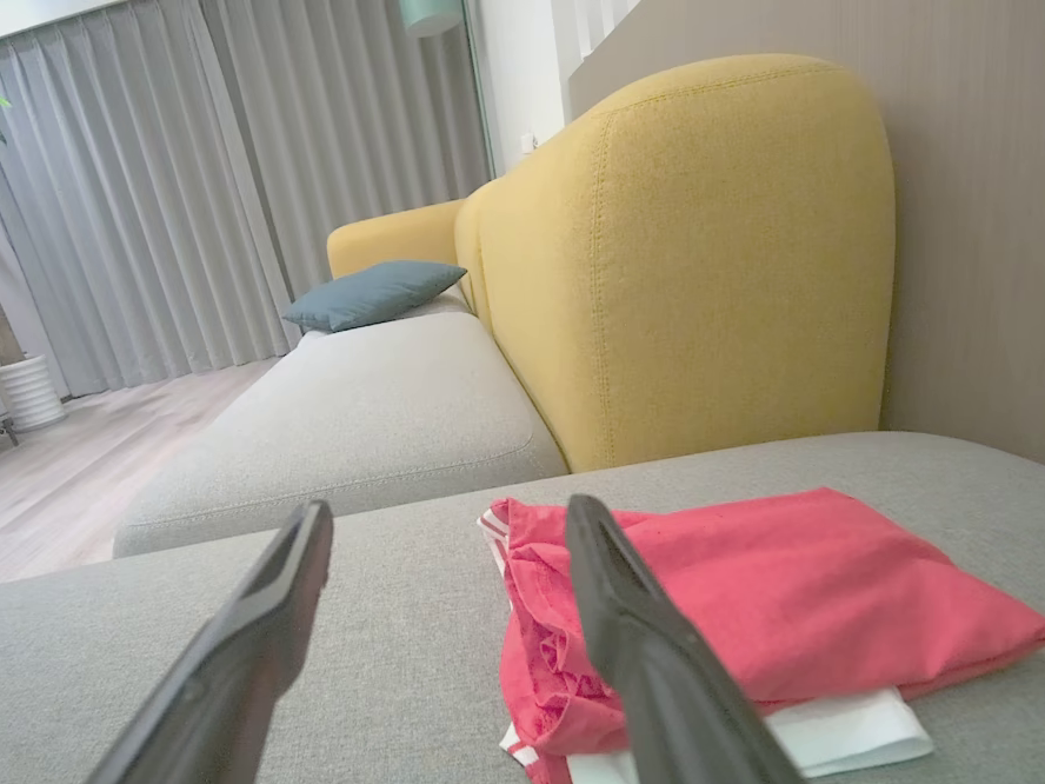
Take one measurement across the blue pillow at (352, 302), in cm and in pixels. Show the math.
Real size ≈ 53.5 cm
Edges: (296, 323), (456, 266)
Apparent size = √((456 - 296)² + (323 - 266)²) = 170 px
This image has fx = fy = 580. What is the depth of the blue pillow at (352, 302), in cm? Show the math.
Depth = focal length · real size / apparent size = 580 · 53.5 / 170 = 182.5 cm
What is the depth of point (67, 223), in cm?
347.7
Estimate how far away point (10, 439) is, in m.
3.05
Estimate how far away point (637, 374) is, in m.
0.56
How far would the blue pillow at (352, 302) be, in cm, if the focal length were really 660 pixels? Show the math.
Depth = focal length · real size / apparent size = 660 · 53.5 / 170 = 207.7 cm
